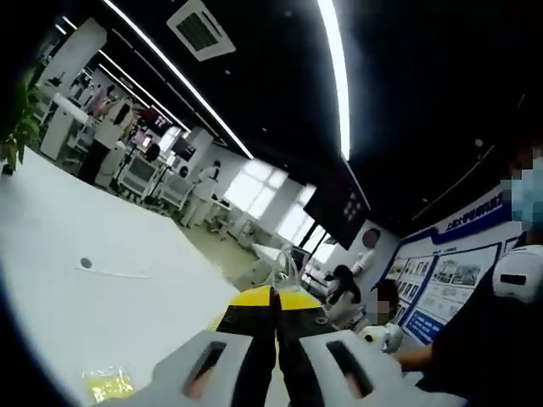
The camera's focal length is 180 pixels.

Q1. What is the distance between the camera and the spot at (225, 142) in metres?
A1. 6.25

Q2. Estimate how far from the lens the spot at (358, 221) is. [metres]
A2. 1.09

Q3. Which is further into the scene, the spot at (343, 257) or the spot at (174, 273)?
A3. spot at (343, 257)

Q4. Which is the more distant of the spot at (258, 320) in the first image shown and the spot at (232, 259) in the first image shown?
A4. spot at (232, 259) in the first image shown

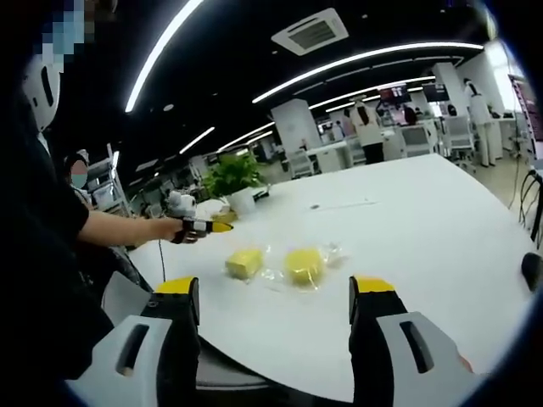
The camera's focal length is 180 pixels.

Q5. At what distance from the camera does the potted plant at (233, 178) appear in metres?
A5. 0.89

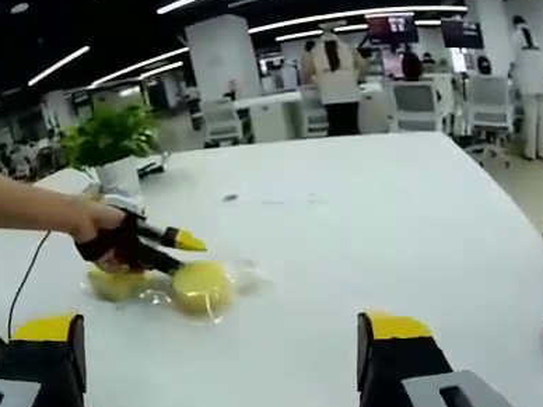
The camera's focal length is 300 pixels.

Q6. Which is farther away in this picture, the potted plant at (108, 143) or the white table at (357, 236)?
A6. potted plant

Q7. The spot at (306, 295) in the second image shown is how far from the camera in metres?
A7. 0.30

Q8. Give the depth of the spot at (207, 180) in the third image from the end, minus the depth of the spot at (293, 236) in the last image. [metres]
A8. 2.93

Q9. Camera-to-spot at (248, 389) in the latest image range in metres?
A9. 0.27

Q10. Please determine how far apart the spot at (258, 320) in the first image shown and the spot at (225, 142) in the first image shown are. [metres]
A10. 6.84

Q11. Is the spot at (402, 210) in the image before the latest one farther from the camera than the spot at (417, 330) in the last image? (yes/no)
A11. yes

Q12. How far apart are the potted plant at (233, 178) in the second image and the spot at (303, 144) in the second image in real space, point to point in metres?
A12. 4.94

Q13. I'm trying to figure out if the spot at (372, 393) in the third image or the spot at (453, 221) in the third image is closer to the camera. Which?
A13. spot at (372, 393) in the third image

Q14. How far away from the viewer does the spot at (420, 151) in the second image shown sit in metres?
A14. 1.75

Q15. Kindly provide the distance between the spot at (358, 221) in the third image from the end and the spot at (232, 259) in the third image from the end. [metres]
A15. 2.96

